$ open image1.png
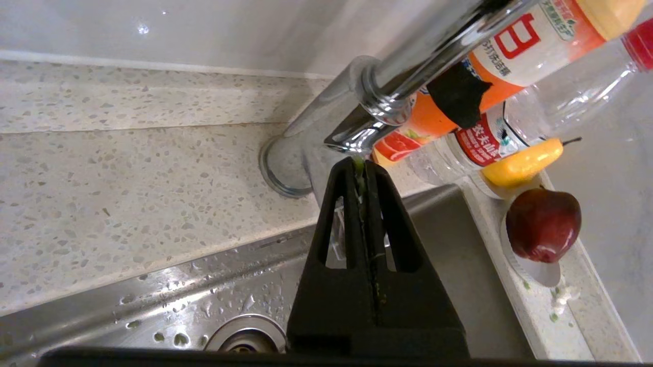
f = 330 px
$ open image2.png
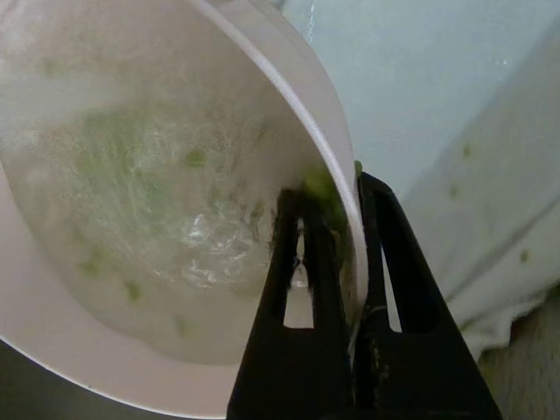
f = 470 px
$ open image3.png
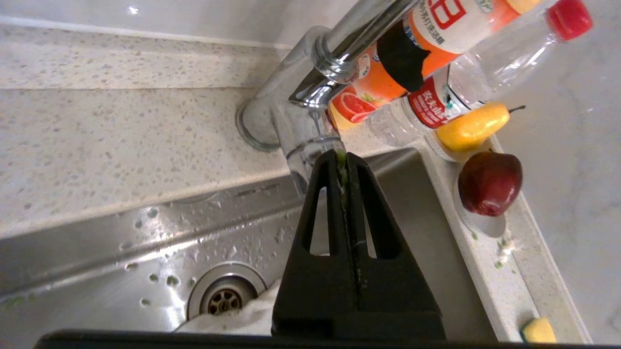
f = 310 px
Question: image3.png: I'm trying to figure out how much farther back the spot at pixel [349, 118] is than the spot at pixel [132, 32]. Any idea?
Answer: 12.9 cm.

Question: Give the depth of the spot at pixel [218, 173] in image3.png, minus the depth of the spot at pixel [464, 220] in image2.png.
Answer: -4.2 cm.

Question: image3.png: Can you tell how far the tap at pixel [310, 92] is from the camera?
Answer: 20.4 cm.

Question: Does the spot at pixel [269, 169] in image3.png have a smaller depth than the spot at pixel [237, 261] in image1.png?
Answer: Yes.

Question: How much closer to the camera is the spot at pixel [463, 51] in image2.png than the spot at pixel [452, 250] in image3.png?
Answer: 18.1 cm.

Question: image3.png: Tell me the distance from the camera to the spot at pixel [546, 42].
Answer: 25.3 cm.

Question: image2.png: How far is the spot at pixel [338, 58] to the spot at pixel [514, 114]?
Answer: 10.4 cm.

